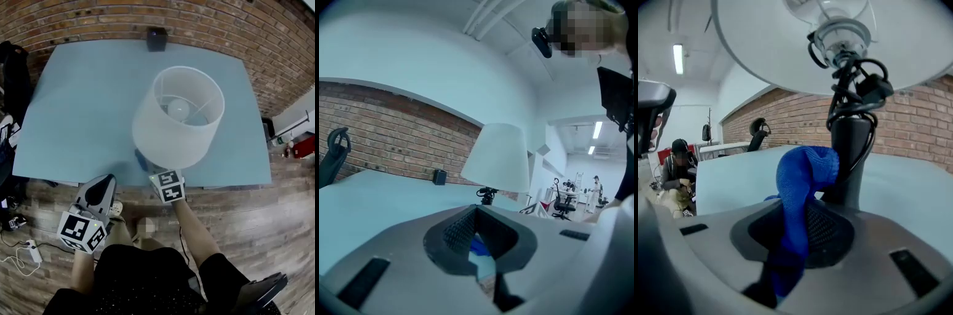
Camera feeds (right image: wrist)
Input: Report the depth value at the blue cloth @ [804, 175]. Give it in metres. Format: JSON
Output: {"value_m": 0.098}
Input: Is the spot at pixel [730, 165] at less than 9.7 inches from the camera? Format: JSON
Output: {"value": false}
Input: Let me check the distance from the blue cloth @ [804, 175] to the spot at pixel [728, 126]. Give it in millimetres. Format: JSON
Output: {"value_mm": 3199}
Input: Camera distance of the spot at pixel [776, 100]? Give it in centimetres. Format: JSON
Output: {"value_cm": 102.5}
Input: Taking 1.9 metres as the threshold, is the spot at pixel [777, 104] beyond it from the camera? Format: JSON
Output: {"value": false}
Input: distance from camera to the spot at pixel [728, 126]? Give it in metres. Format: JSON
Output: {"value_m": 2.371}
